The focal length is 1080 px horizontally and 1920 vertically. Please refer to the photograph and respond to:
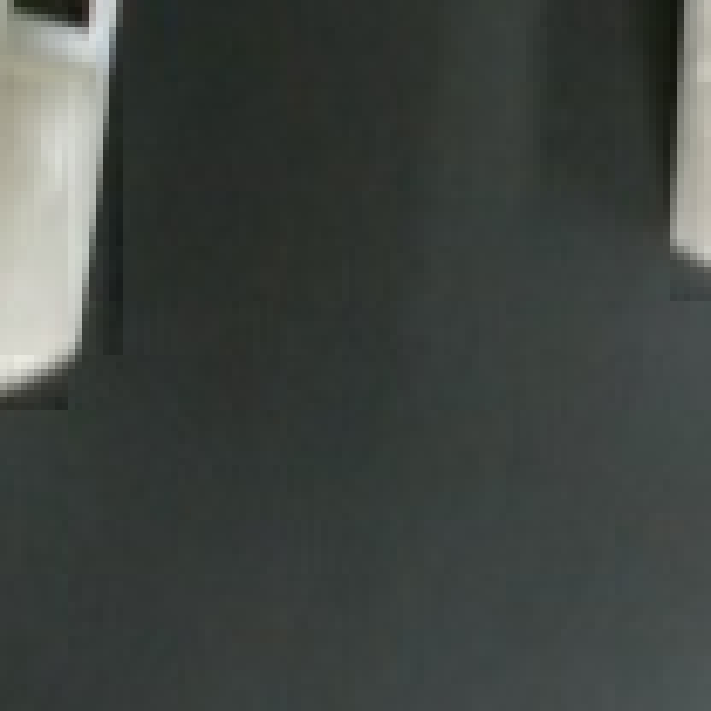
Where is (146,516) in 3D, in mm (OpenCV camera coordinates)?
(-25, 11, 138)

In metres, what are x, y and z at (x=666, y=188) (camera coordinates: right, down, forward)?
(0.038, -0.011, 0.128)

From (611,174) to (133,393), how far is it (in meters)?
0.060

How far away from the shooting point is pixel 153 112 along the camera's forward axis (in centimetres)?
13.4

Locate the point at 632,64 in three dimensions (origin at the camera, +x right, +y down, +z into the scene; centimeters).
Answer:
(3.3, -2.0, 12.7)

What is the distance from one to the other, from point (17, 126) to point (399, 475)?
0.160 ft

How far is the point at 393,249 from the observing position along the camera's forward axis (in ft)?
0.433

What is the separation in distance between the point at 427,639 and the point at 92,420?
0.043 meters

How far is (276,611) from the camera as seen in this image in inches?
5.37

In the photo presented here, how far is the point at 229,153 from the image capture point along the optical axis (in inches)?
5.27

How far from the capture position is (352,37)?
0.131 m

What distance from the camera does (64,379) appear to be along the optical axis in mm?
138

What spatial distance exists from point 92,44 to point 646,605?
0.246ft

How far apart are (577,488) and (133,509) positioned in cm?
5.4

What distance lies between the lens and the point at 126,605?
13.8 centimetres

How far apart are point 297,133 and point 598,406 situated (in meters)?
0.041

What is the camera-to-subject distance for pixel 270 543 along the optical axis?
0.136 metres

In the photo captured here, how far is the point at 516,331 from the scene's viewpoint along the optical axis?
0.429ft
